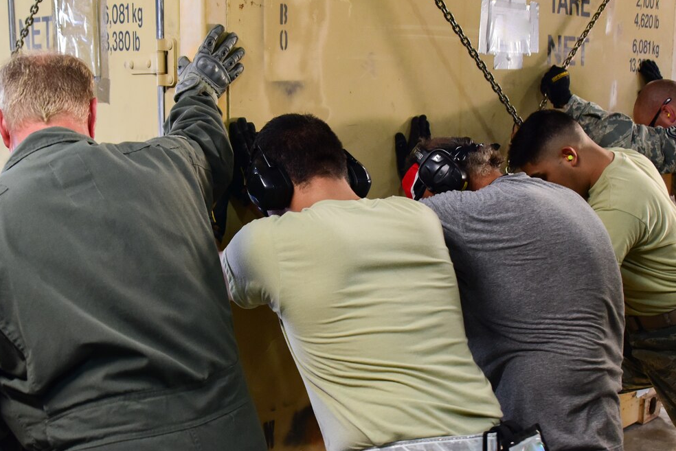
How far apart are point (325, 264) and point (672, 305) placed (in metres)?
1.70

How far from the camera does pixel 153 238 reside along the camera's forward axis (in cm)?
199

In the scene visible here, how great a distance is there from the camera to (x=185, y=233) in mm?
2087

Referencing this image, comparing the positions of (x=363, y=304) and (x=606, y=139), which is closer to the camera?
(x=363, y=304)

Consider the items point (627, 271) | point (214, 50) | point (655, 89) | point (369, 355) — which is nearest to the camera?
point (369, 355)

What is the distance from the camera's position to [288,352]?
2988 mm

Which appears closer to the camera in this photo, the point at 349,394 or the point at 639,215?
the point at 349,394

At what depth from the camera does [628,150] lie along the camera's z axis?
3267 millimetres

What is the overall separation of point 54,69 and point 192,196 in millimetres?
483

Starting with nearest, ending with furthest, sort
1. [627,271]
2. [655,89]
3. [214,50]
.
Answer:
[214,50]
[627,271]
[655,89]

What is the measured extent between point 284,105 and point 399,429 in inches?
50.2

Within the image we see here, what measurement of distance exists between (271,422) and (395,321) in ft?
3.56

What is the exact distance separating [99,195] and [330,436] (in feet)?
2.71

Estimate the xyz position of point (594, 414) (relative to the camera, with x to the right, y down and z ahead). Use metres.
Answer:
(0.74, 0.55, 2.36)

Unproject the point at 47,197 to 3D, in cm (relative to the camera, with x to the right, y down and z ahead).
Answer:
(-67, -6, 194)

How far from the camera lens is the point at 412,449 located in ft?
6.50

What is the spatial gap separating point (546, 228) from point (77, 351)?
1.27m

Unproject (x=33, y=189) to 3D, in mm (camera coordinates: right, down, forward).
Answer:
(-699, -82, 1942)

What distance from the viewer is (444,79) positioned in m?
3.35

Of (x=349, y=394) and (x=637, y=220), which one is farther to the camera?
(x=637, y=220)

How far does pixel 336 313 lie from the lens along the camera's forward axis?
2.05m

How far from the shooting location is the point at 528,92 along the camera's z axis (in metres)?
3.76

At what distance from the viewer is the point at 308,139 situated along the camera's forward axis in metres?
2.38
